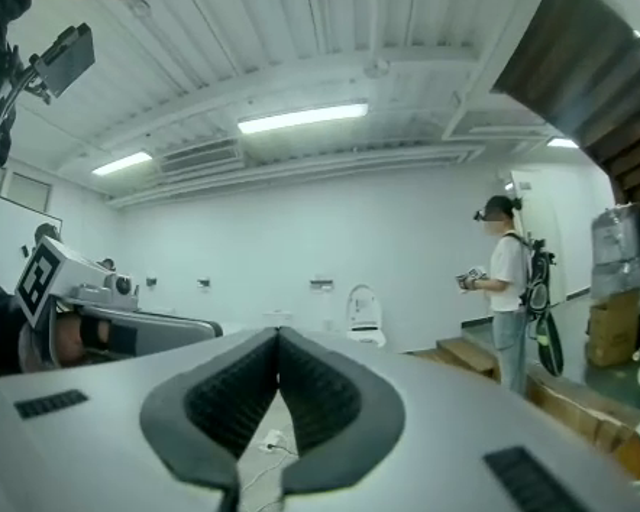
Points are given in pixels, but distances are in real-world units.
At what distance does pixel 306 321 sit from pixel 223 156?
2.468m

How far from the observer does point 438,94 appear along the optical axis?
6.375 feet

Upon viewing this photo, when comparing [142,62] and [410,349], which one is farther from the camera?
[410,349]

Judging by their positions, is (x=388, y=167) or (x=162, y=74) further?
(x=388, y=167)

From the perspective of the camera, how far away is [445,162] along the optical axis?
9.400 feet

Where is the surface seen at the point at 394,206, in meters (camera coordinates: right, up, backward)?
(1.038, 0.665, -2.966)

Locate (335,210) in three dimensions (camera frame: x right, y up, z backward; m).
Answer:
(0.220, 0.629, -3.034)

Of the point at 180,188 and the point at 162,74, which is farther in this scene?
the point at 180,188

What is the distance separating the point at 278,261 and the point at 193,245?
4.884 ft

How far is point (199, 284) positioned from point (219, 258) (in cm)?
55.2

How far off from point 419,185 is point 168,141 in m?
3.460

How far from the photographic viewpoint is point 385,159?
2.691 metres

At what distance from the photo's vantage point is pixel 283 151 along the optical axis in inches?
112.48

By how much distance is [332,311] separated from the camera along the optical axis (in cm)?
293.3

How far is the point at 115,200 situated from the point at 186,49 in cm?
347.7

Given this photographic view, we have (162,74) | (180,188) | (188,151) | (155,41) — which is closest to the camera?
(155,41)

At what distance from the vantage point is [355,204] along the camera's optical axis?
9.879 feet

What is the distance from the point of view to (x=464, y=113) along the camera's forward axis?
1.860 metres

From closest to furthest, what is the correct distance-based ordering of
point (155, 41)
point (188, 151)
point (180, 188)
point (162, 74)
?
point (155, 41) < point (162, 74) < point (188, 151) < point (180, 188)

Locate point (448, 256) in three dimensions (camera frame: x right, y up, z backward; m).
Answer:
(1.726, -0.039, -2.857)

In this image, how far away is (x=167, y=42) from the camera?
0.950 m

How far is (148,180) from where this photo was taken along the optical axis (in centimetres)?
287.9

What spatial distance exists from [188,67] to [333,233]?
2.532 m
